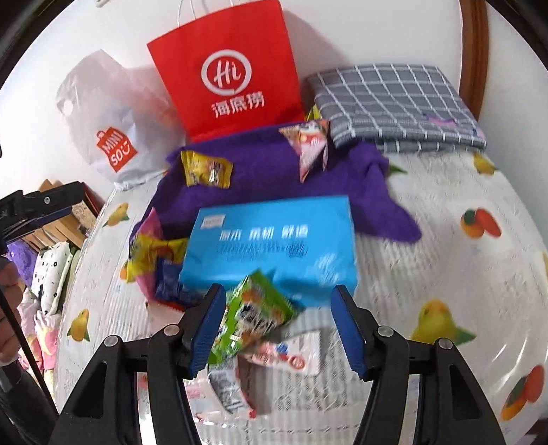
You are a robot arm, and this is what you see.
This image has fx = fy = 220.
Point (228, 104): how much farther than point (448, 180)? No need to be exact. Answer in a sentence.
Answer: The depth offset of point (228, 104) relative to point (448, 180) is 9cm.
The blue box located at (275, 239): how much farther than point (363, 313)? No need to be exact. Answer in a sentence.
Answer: The depth offset of the blue box located at (275, 239) relative to point (363, 313) is 9cm.
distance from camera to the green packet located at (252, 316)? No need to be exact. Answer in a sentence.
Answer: As far as I can tell, the green packet located at (252, 316) is 15cm from the camera.
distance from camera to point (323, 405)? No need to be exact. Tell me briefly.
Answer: From the viewpoint of this photo, point (323, 405) is 13cm away.
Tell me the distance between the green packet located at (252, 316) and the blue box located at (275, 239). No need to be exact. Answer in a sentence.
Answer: The vector from the green packet located at (252, 316) to the blue box located at (275, 239) has a length of 6cm.
